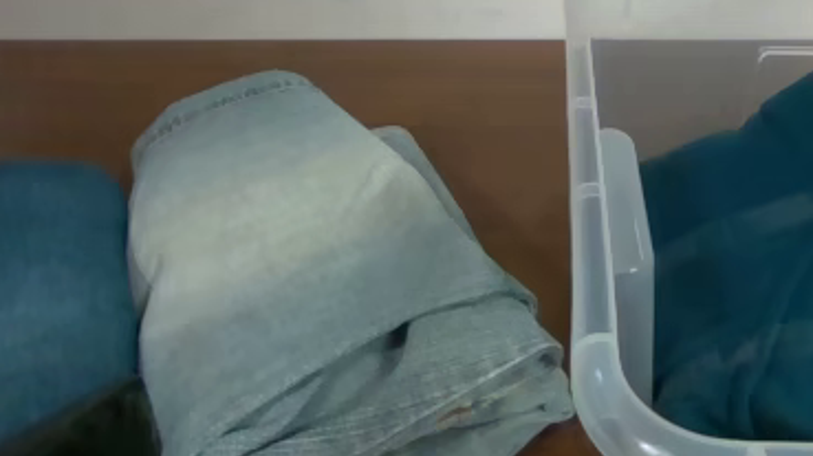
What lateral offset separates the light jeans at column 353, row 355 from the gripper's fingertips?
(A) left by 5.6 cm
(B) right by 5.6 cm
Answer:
(A) left by 5.6 cm
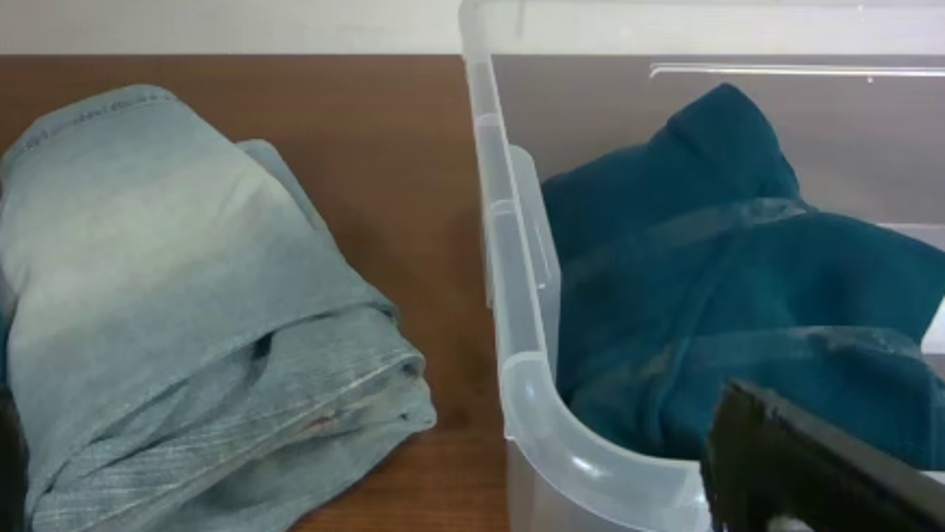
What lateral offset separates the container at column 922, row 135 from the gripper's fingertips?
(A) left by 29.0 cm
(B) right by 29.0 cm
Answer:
(B) right by 29.0 cm
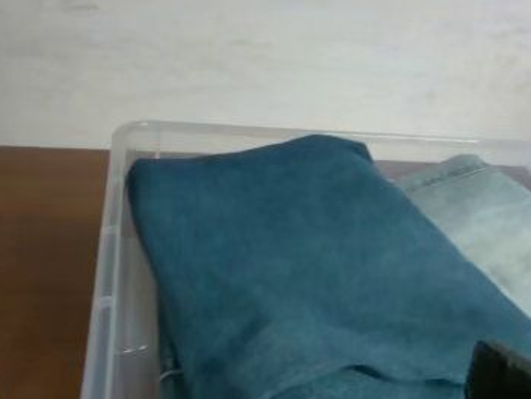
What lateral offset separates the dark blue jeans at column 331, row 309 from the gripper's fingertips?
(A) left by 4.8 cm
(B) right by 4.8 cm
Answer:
(B) right by 4.8 cm
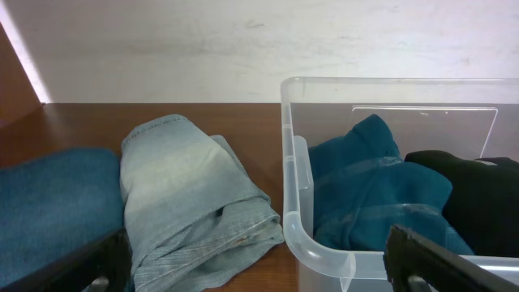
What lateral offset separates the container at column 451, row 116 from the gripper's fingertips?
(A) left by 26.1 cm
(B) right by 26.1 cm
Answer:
(B) right by 26.1 cm
